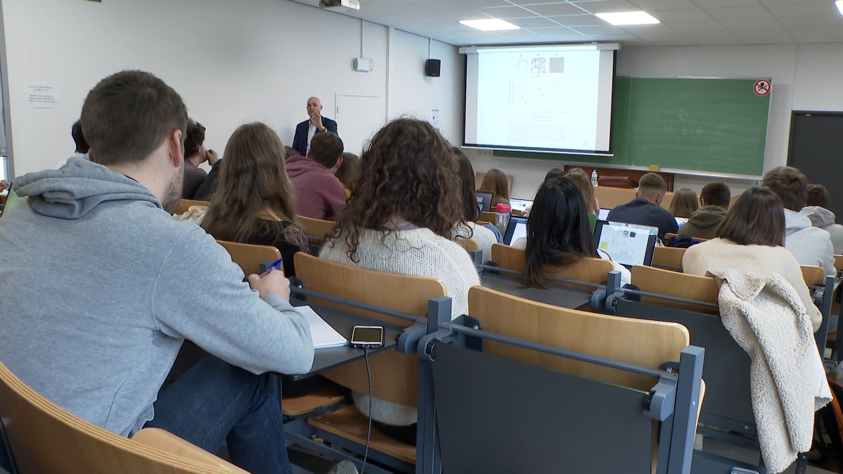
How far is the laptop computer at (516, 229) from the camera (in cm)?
365.4
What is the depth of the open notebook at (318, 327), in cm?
156.4
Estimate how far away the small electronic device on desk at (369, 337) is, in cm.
150.4
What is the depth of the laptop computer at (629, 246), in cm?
330.3
